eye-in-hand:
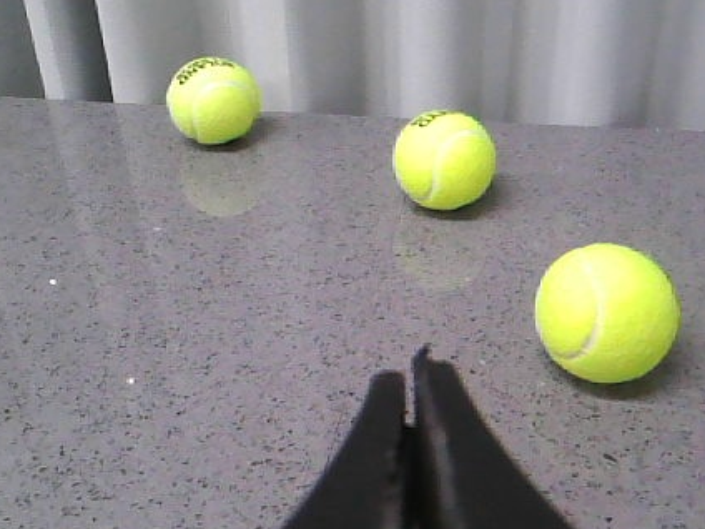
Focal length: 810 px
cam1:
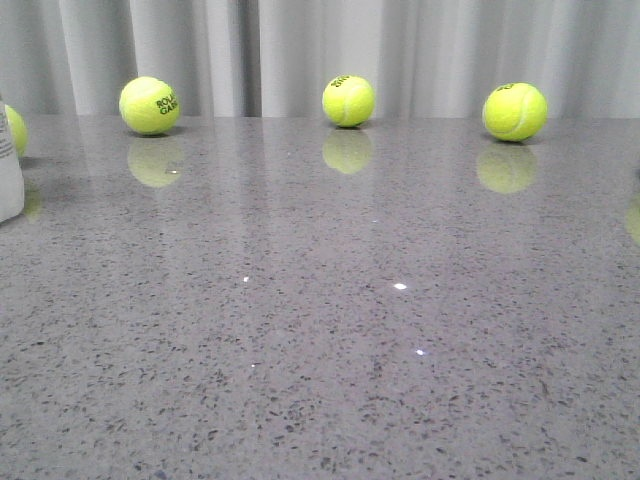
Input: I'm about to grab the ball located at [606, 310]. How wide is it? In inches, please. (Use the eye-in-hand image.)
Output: 2.6
